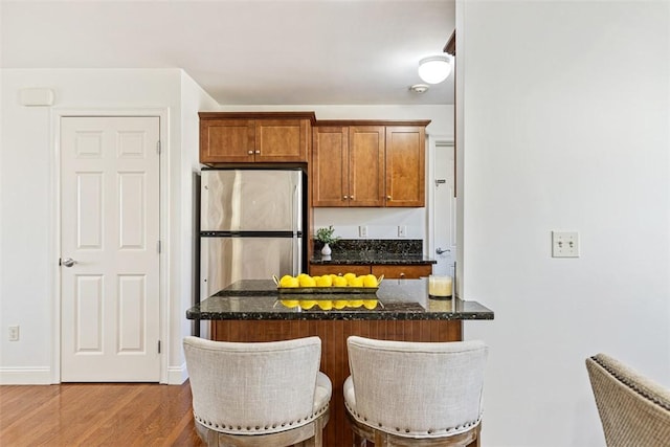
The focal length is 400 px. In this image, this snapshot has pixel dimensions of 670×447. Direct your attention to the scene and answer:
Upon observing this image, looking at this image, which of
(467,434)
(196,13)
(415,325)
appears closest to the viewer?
(467,434)

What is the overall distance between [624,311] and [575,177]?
2.06 ft

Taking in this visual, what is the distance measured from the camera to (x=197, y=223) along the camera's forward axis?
137 inches

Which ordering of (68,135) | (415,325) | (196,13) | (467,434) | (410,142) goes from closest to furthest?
(467,434) → (415,325) → (196,13) → (68,135) → (410,142)

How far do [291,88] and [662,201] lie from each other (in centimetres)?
284

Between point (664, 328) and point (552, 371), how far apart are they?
526 mm

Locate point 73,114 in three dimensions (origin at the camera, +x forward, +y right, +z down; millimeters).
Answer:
(3133, -2026, -845)

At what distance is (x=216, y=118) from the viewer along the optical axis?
3631 mm

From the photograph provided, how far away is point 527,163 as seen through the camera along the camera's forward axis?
180 centimetres

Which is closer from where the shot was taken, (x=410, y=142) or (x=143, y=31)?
(x=143, y=31)

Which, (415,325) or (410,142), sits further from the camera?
(410,142)

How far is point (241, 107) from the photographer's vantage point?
417 centimetres

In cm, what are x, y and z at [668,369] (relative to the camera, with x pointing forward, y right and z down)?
(178, 147, 64)

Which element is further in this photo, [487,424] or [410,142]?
[410,142]

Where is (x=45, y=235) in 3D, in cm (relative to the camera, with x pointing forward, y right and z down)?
(312, -224, 9)

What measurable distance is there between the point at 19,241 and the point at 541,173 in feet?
11.9

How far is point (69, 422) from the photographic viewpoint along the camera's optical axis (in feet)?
8.18

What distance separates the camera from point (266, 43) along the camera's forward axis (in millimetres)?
2664

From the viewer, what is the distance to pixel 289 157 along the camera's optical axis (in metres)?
3.69

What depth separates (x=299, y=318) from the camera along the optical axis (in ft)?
5.11

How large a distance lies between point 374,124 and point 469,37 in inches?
82.0

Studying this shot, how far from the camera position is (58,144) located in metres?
3.13

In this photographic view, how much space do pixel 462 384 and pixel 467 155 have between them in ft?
3.27
